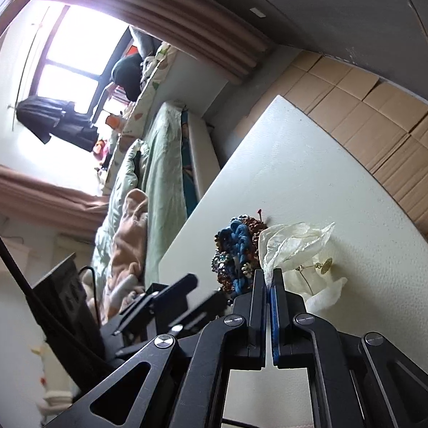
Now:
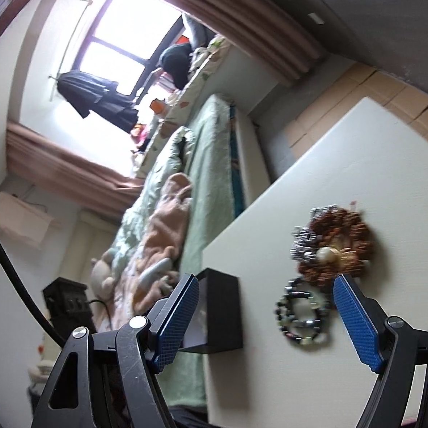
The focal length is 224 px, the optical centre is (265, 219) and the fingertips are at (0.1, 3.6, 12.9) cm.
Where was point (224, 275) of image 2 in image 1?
[170, 287]
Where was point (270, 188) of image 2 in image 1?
[202, 199]
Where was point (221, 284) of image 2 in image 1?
[168, 297]
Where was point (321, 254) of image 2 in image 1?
[230, 265]
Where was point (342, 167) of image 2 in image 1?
[254, 174]
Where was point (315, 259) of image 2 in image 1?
[226, 270]
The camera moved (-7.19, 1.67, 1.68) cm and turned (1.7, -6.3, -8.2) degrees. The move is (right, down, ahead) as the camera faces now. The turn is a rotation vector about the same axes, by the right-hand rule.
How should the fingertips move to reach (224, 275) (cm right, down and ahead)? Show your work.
Match in image 1: (170, 287)
Lens distortion: too large to triangulate
Depth by eye: about 32.6 cm
Right of the camera: about -6.1 cm
Down from the camera: about 8.4 cm
From the fingertips = (right, down, depth) - fingertips = (-6.1, 8.4, 32.6) - (0.1, 3.6, 12.9) = (-6.2, 4.8, 19.7) cm
Between the fingers? no
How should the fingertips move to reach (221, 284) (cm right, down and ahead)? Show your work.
Match in image 1: (168, 297)
Lens distortion: too large to triangulate
Depth by eye: about 31.1 cm
Right of the camera: about -6.3 cm
Down from the camera: about 9.4 cm
From the fingertips = (right, down, depth) - fingertips = (-6.3, 9.4, 31.1) - (0.1, 3.6, 12.9) = (-6.4, 5.8, 18.2) cm
Between the fingers? no
